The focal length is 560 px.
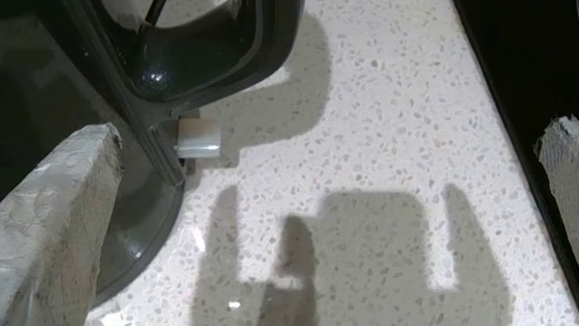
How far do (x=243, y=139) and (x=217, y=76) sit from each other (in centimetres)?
12.4

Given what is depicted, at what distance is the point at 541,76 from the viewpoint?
300mm

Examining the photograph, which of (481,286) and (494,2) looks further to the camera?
(494,2)

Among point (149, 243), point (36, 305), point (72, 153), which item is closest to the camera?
point (36, 305)

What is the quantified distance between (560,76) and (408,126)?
0.090 m

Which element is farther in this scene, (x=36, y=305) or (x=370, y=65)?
(x=370, y=65)

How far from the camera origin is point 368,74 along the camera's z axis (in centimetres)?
30.1

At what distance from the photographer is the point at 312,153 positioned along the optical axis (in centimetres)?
28.0

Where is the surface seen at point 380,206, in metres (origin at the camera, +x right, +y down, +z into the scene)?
(0.044, 0.021, 0.268)

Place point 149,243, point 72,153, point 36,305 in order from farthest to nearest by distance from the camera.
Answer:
point 149,243
point 72,153
point 36,305

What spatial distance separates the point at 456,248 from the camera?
259mm

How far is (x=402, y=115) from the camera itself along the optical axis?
0.290 meters

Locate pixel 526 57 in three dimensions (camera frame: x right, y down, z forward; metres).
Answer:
(0.130, -0.058, 0.305)

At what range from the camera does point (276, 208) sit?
0.267 meters

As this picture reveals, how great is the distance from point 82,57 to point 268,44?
0.047 meters

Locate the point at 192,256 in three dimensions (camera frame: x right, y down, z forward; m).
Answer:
(-0.045, 0.043, 0.255)

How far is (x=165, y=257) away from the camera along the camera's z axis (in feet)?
0.834

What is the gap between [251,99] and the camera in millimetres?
293

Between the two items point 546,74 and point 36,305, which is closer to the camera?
point 36,305

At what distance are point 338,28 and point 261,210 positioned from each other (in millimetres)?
117

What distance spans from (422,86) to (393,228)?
83mm

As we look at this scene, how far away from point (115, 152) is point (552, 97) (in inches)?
9.80

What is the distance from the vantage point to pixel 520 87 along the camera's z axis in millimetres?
296
